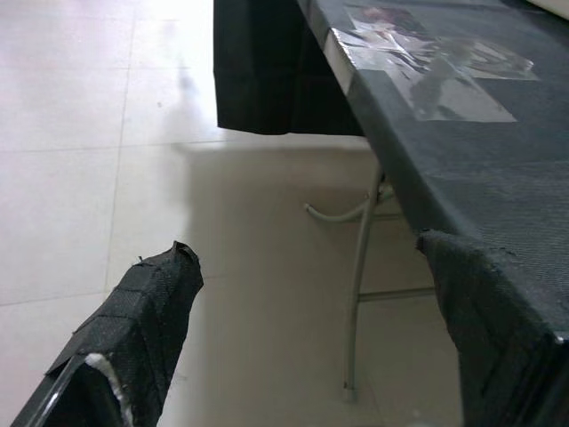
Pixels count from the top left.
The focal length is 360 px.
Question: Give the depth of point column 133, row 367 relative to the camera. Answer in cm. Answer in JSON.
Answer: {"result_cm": 6.6}

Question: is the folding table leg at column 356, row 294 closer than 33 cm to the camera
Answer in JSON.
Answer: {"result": false}

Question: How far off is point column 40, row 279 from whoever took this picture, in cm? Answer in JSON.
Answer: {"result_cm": 80.2}

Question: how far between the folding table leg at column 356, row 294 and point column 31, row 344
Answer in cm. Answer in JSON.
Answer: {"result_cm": 66.4}

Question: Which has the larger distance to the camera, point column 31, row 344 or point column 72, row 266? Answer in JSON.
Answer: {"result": "point column 72, row 266"}

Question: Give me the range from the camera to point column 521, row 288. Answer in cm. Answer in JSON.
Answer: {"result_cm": 6.7}

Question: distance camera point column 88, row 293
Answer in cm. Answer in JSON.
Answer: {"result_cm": 79.7}

